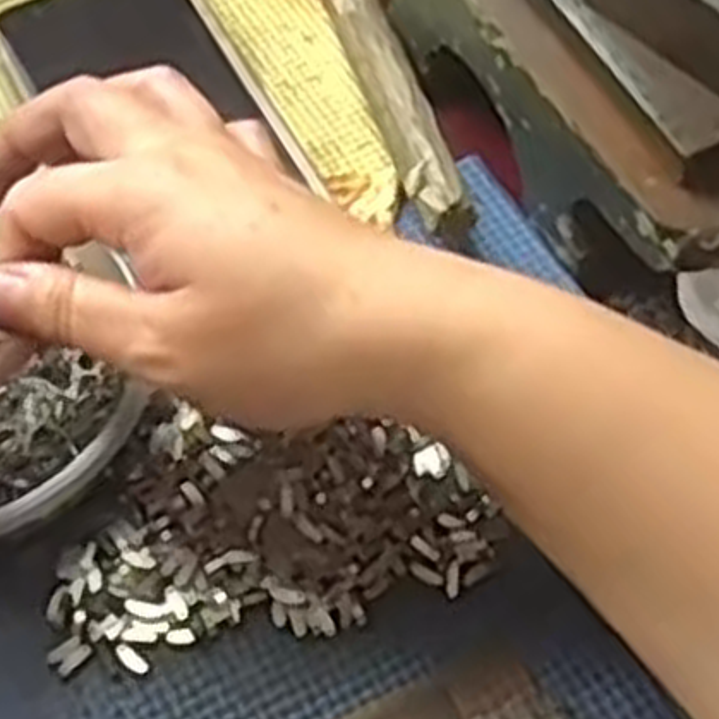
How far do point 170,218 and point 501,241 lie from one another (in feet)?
0.53

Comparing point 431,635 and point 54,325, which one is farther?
point 431,635

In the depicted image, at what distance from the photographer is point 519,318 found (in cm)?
31.1

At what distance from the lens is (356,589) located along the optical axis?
0.37 m

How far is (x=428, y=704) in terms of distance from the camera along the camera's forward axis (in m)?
0.36

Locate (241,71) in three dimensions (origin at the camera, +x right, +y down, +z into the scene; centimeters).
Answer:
(-4.2, -10.3, 46.8)

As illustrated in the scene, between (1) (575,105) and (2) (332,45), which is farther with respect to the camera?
(2) (332,45)

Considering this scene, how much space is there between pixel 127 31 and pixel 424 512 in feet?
0.71

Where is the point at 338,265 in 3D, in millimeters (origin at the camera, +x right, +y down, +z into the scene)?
(-5, -22, 309)

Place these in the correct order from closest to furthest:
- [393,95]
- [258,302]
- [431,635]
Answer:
1. [258,302]
2. [431,635]
3. [393,95]

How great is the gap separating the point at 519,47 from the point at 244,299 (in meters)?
0.14

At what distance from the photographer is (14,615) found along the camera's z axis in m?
0.37

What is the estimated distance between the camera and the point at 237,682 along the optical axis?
1.184ft

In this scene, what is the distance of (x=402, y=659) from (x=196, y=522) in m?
0.07

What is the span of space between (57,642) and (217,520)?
2.11 inches

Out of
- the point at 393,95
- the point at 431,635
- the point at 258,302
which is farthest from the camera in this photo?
the point at 393,95

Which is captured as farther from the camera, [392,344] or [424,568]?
[424,568]

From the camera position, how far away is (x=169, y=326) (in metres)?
0.31

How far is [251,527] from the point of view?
0.38 m

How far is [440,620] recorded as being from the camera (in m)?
0.37

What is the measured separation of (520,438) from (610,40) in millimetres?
134

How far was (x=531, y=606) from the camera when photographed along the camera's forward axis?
0.37 metres

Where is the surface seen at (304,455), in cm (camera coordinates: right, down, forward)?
(-1.6, 2.7, 38.6)
